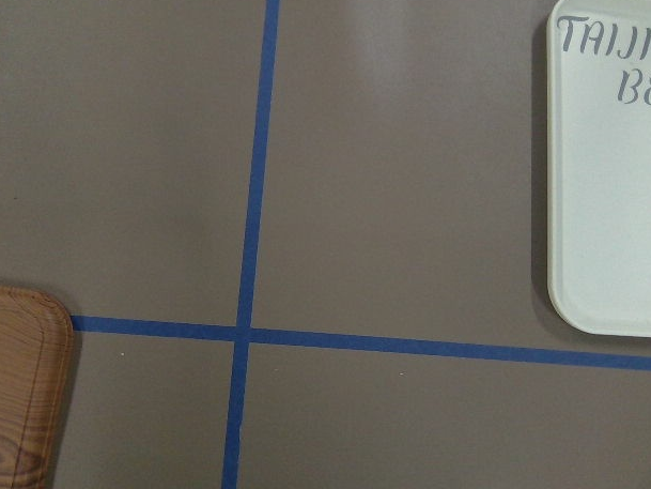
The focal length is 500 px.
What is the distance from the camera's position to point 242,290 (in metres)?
0.346

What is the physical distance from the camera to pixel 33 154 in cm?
34.8

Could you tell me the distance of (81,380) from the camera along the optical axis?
32.8 cm

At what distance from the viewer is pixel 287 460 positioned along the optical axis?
0.332 meters

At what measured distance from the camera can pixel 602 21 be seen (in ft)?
1.319

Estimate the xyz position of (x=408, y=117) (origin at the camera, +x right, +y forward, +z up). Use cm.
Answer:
(6.3, 37.7, 9.6)

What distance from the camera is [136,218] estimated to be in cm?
34.7

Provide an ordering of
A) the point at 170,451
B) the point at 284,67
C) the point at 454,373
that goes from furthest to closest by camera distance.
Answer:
the point at 284,67, the point at 454,373, the point at 170,451

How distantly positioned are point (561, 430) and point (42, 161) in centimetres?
41.3

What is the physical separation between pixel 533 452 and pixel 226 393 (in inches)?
8.60

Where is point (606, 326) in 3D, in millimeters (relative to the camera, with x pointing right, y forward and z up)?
(204, 360, -60)

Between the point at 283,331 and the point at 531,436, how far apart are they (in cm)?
19.0

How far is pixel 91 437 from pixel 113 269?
11.1cm

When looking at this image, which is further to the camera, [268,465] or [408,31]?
[408,31]

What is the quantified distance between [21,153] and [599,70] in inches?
17.24

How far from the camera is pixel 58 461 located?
0.318m

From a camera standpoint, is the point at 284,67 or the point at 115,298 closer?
the point at 115,298

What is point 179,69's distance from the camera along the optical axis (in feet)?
1.204

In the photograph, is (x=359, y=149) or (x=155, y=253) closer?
(x=155, y=253)

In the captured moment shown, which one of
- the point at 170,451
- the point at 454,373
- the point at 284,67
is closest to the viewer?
the point at 170,451

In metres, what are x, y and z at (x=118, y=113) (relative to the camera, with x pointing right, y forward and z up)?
(-0.149, 0.358, 0.094)

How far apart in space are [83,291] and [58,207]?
6.2 centimetres

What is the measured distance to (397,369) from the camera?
1.141 feet
